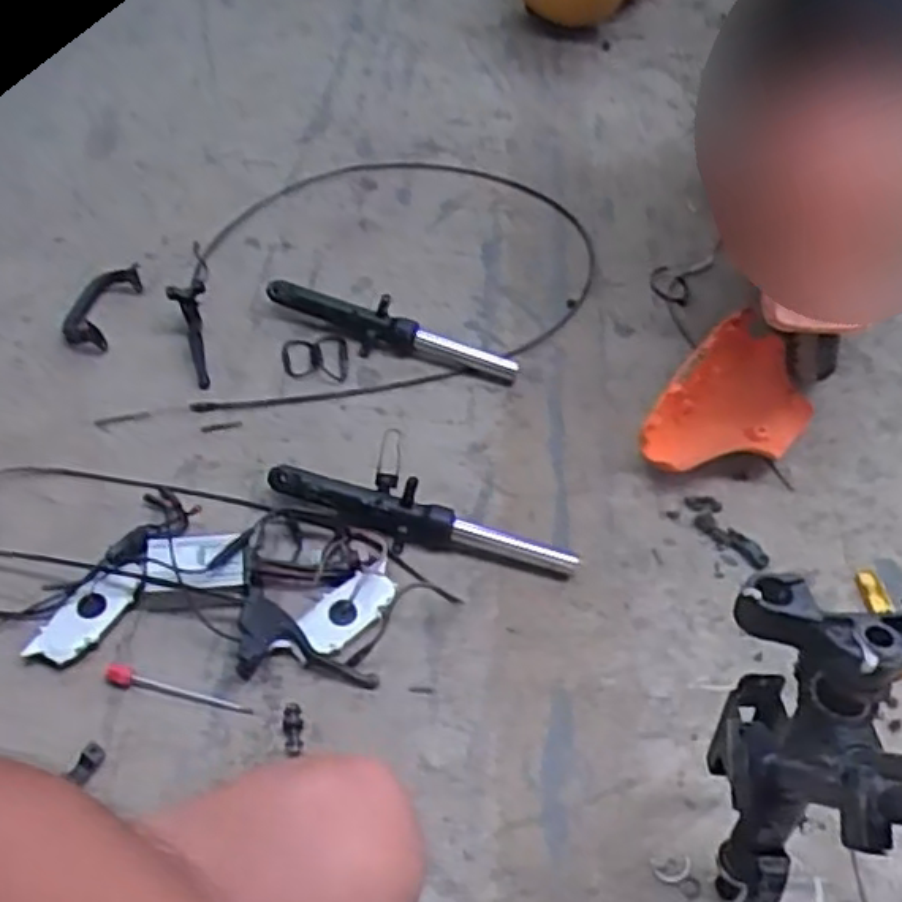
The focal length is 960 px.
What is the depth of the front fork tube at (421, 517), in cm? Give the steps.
Edge pixels: (276, 465), (579, 566)
Real span parallel to the image plane ≈ 36.2 cm
Span in the image = √((579 − 276)² + (566 − 465)²) = 319 px
Distance = focal length × real span / span in the image = 960 × 36.2 / 319 = 108.9 cm
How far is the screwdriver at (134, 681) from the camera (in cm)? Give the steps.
Edge pixels: (106, 666), (252, 715)
Real span parallel to the image plane ≈ 15.2 cm
Span in the image = √((252 − 106)² + (715 − 666)²) = 154 px
Distance = focal length × real span / span in the image = 960 × 15.2 / 154 = 94.8 cm
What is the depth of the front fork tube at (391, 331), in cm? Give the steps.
Edge pixels: (266, 286), (516, 378)
Real span parallel to the image plane ≈ 36.3 cm
Span in the image = √((516 − 266)² + (378 − 286)²) = 266 px
Distance = focal length × real span / span in the image = 960 × 36.3 / 266 = 131.0 cm
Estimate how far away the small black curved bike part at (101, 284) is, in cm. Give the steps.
Edge pixels: (131, 264), (82, 346)
Real span parallel to the image plane ≈ 13.0 cm
Span in the image = √((131 − 82)² + (346 − 264)²) = 96 px
Distance = focal length × real span / span in the image = 960 × 13.0 / 96 = 130.0 cm
